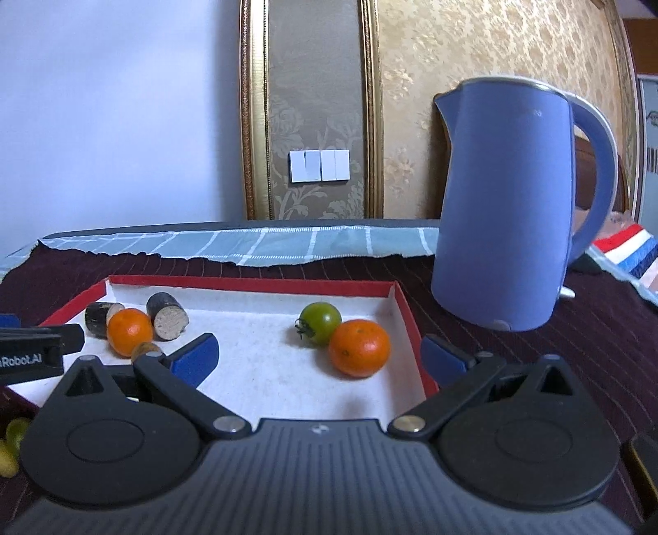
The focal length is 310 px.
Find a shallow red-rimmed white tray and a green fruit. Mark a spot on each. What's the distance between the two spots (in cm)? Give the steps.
Shallow red-rimmed white tray: pixel (268, 374), depth ≈ 21.0 cm
Green fruit: pixel (318, 320), depth ≈ 23.0 cm
Gap in the image plane ≈ 5.2 cm
Depth gap = 23.0 - 21.0 = 2.0 cm
Distance = sqrt(gap in the image plane^2 + depth gap^2) = sqrt(5.2^2 + 2.0^2) = 5.6 cm
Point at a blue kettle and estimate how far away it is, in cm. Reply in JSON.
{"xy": [508, 244], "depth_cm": 23.0}
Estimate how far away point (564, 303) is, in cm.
27.1
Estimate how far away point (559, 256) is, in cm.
22.8
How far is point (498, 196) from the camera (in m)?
0.227
